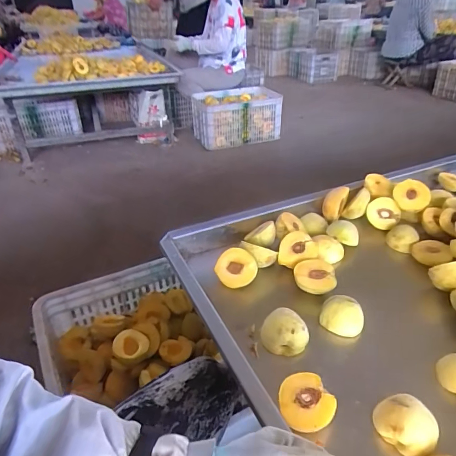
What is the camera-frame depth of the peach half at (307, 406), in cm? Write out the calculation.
Edge pixels: (307, 372), (307, 433)
Physical size across the line of sight: about 7.3 cm
Size in the image = 433 - 372 = 61 px
Focal length: about 370 px
Distance = focal length * physical size / size in the image = 370 * 7.3 / 61 = 44.3 cm
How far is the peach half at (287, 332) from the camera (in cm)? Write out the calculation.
Edge pixels: (285, 307), (285, 356)
Physical size across the line of sight: about 7.0 cm
Size in the image = 356 - 307 = 49 px
Distance = focal length * physical size / size in the image = 370 * 7.0 / 49 = 52.9 cm
